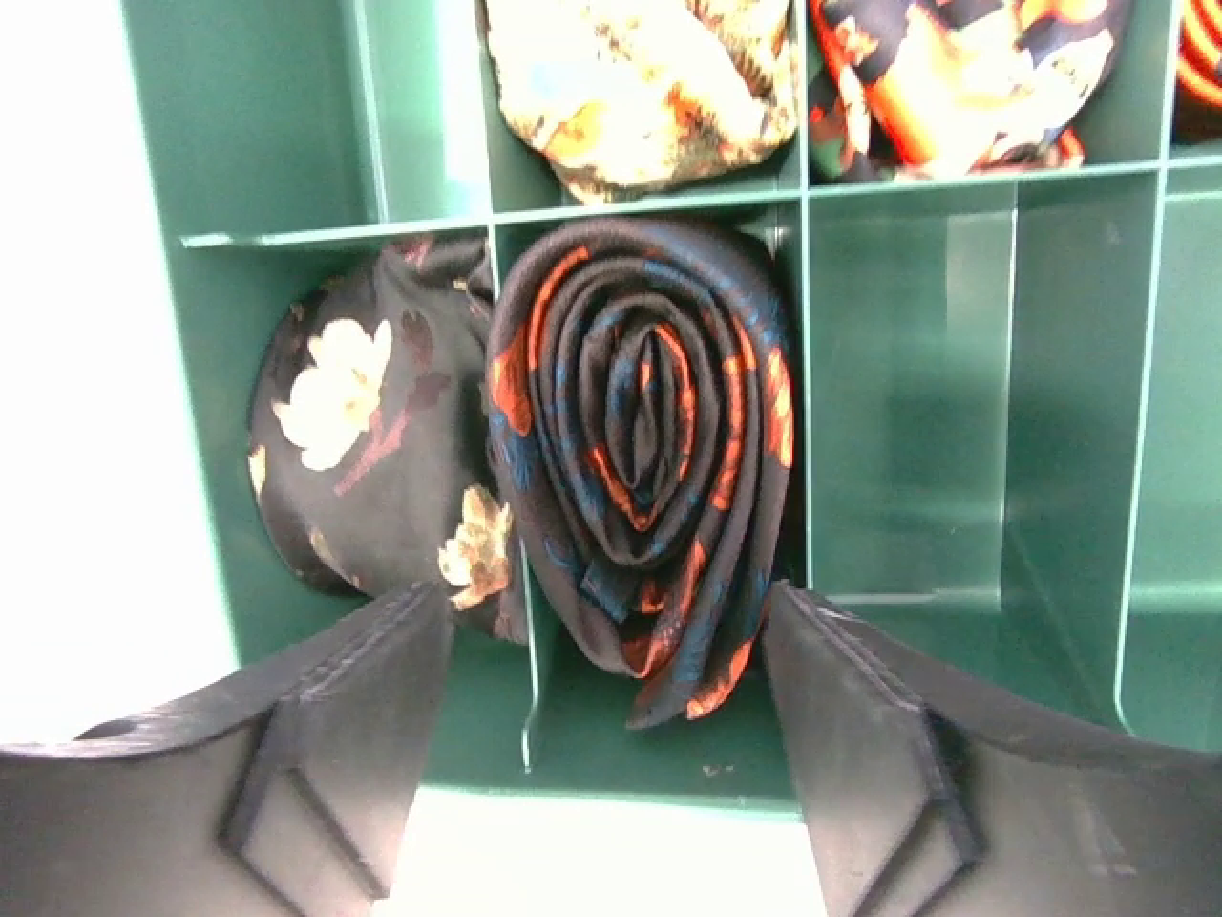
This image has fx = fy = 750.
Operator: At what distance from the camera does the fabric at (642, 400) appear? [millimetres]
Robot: 156 mm
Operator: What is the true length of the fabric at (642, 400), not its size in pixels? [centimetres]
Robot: 10 cm
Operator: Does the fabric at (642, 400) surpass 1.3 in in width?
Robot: yes
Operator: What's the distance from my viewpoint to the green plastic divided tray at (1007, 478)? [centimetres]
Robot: 20 cm
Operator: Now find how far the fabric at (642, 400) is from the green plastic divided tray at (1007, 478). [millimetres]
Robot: 108 mm
